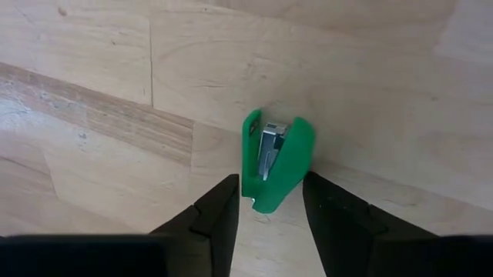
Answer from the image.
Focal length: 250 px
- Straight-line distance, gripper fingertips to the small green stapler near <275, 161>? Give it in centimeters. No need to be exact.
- 2 cm
